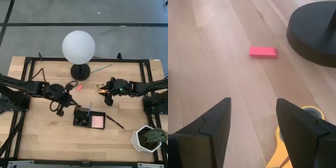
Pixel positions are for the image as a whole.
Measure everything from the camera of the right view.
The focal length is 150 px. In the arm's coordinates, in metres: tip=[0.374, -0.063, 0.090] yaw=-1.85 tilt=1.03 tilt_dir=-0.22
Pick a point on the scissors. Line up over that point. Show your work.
Scissors: at (280, 152)
Spot straight below the gripper: (254, 145)
Error right in the picture ≈ 0.029 m
Error up in the picture ≈ -0.010 m
Picture right, in the arm's axes = (cos(yaw), sin(yaw)) = (cos(-1.85), sin(-1.85)) = (-0.276, -0.961)
Picture up, in the arm's axes = (-sin(yaw), cos(yaw)) = (0.961, -0.276)
Move = error right × picture right + error up × picture up = 0.029 × (-0.276, -0.961) + (-0.010) × (0.961, -0.276) = (-0.018, -0.025) m
Target = tip + move = (0.374, -0.063) + (-0.018, -0.025) = (0.356, -0.088) m
Length of the move = √((-0.018)² + (-0.025)²) = 0.031 m
Already lined up (within 0.02 m)? 0.031 ≥ 0.02, so no
